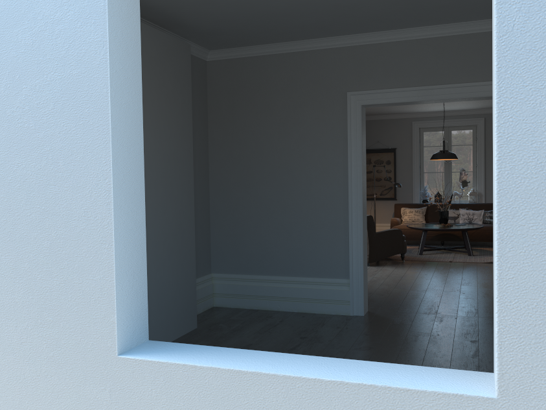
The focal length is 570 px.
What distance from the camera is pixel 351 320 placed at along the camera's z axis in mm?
5549

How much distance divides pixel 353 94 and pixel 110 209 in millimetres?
4093

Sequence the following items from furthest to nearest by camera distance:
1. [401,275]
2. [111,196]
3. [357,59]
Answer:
[401,275]
[357,59]
[111,196]

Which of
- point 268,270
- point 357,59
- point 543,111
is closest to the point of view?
point 543,111

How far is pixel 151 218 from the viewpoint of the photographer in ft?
14.9

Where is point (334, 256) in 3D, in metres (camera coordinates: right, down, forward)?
(0.62, 0.52, 5.80)

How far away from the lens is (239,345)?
186 inches

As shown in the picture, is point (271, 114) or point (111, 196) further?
point (271, 114)

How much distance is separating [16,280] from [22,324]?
0.52 feet

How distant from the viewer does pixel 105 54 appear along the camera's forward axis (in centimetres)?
189

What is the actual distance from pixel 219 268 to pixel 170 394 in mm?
4369

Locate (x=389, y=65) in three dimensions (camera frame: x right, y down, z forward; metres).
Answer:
(1.11, -1.33, 5.54)

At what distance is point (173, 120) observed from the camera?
490 centimetres

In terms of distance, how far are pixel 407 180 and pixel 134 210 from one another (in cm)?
1113

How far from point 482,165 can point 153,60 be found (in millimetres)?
9175

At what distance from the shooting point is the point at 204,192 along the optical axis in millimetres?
6103

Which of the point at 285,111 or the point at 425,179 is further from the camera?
the point at 425,179

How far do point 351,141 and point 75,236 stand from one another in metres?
4.04

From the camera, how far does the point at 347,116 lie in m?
5.65

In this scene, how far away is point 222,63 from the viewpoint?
20.0 ft

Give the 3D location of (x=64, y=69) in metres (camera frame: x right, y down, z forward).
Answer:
(-0.72, -0.46, 1.94)

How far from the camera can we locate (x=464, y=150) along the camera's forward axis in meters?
12.2

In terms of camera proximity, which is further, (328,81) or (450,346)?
(328,81)
